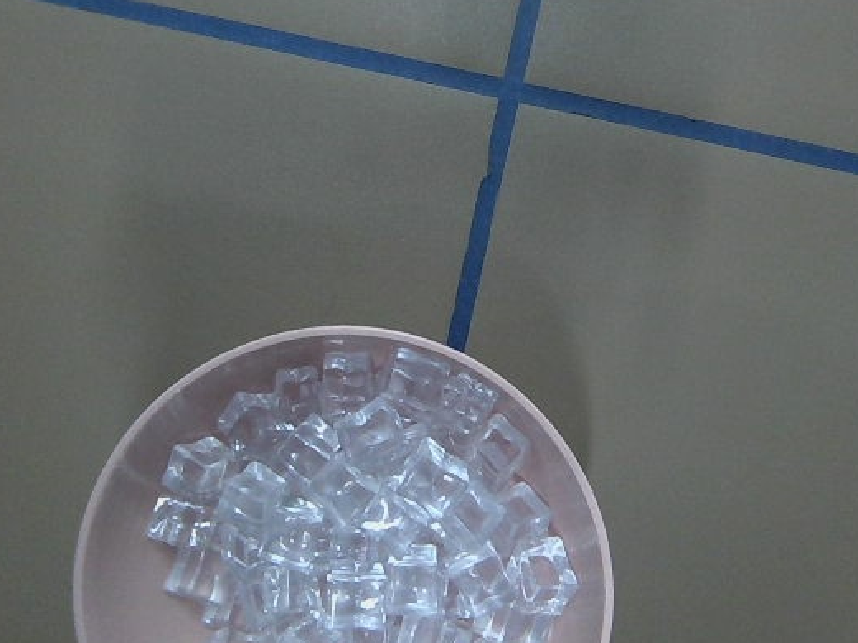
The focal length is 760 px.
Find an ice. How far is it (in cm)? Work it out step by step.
Pixel: (197, 467)
Endpoints: (186, 499), (209, 437)
Span in the image = √((209 - 186)² + (499 - 437)²) = 66 px
Physical span ≈ 2.7 cm
Depth = focal length × physical span / span in the image = 760 × 2.7 / 66 = 31.1 cm
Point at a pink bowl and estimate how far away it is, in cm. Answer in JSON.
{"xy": [142, 638], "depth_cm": 31.7}
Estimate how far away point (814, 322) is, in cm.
37.9
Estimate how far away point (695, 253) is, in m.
0.38
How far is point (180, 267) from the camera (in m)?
0.38
